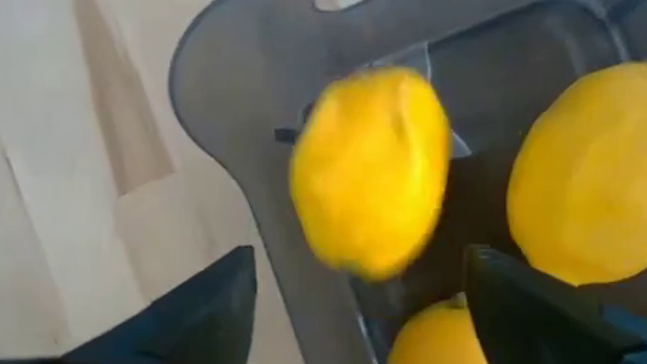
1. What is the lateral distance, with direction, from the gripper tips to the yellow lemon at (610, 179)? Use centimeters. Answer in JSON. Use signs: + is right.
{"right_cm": 6.6}
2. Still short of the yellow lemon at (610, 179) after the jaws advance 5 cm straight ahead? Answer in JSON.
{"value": false}
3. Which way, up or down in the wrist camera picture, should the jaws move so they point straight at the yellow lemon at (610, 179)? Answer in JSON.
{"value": "up"}
